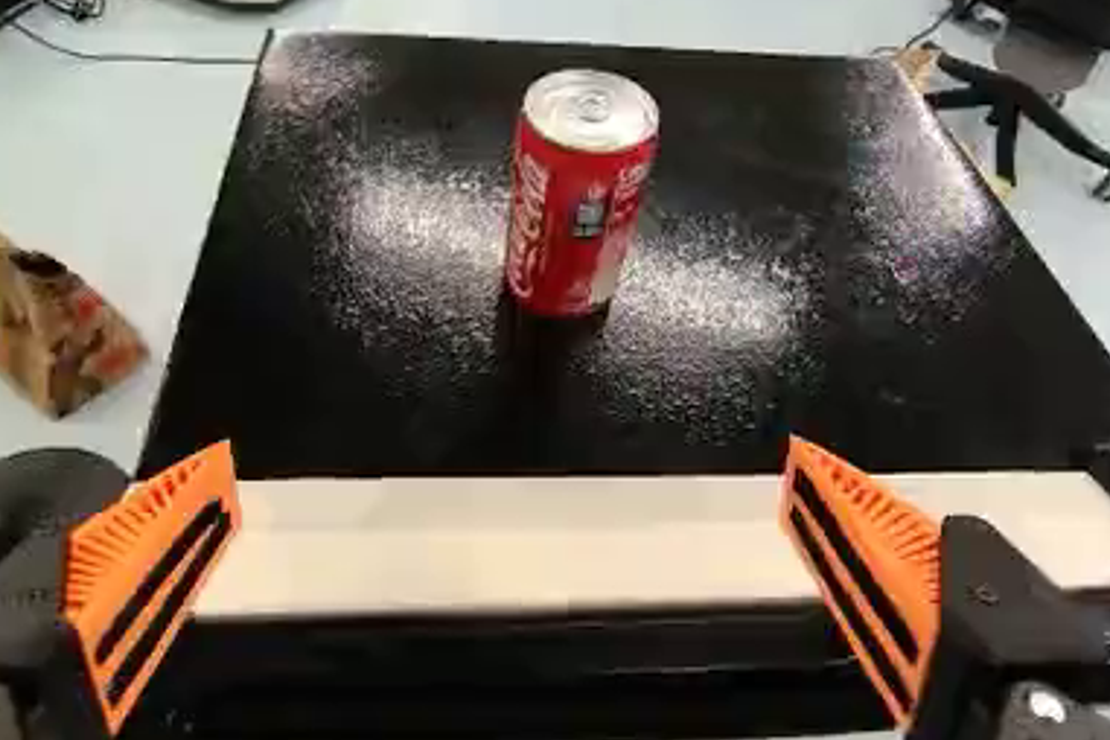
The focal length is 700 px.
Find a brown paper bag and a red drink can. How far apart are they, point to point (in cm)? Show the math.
Brown paper bag: pixel (62, 333), depth ≈ 103.4 cm
Red drink can: pixel (584, 193), depth ≈ 27.8 cm
Difference across the image ≈ 69.2 cm
Depth difference = 103.4 - 27.8 = 75.6 cm
Straight-line distance = √(difference across the image² + depth difference²) = √(69.2² + 75.6²) = 102.5 cm
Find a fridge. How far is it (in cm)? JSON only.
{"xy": [391, 351], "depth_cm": 32.6}
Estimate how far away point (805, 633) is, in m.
0.26
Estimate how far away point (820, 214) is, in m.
0.41
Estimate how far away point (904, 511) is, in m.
0.14
